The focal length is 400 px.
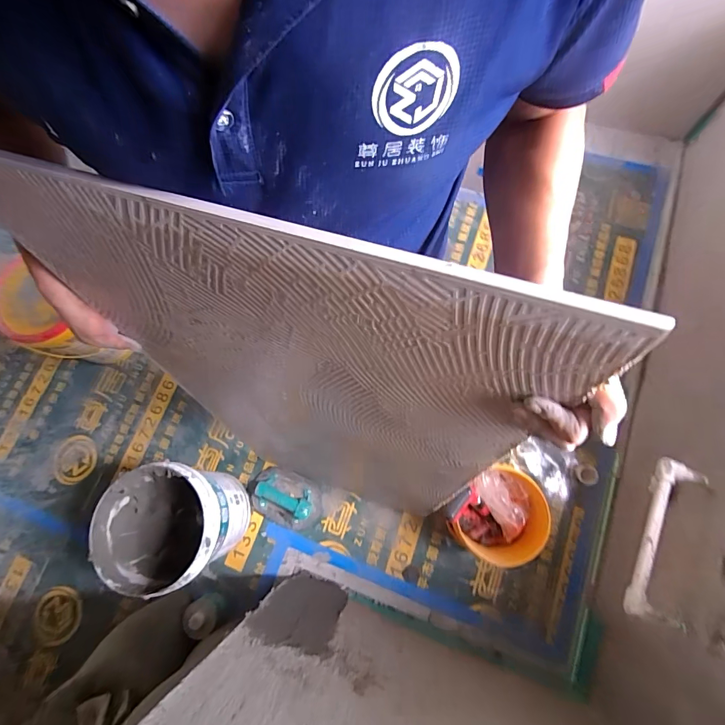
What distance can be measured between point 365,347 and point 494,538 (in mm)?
1091

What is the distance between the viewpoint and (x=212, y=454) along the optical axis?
1.404 metres

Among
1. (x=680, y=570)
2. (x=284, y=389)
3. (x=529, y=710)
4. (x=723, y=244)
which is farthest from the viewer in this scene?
(x=723, y=244)

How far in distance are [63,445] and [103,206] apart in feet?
4.912

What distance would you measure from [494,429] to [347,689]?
645 mm

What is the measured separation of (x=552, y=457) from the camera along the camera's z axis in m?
1.327

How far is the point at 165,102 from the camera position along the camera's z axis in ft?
0.678

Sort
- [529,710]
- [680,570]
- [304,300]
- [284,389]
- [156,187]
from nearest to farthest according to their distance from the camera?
[156,187], [304,300], [284,389], [680,570], [529,710]

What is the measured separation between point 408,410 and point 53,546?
1.525m

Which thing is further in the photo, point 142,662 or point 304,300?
point 142,662

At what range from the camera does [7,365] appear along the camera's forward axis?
1562mm

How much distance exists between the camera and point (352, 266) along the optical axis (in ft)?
0.872

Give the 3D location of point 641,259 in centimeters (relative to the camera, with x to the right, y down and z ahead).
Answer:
(102.1, -37.8, 147.8)

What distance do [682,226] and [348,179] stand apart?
1620mm

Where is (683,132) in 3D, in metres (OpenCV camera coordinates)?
(1.150, -0.825, 1.440)

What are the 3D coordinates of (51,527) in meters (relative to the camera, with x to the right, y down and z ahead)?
(-1.076, 0.571, 1.391)

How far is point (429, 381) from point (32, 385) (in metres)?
1.789

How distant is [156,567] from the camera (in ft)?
3.720

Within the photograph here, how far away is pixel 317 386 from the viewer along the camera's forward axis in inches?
20.07

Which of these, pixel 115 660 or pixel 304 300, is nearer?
pixel 304 300

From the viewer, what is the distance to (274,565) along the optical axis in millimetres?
1291

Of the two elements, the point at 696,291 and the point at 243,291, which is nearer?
the point at 243,291

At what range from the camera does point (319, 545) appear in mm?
1293
